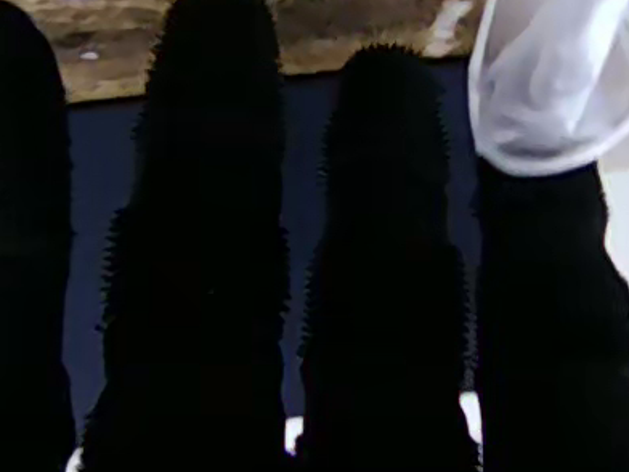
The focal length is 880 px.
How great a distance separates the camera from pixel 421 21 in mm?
170

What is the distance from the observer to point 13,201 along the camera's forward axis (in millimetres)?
93

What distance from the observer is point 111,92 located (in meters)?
0.201

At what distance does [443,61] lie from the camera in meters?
0.199

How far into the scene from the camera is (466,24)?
0.582 feet
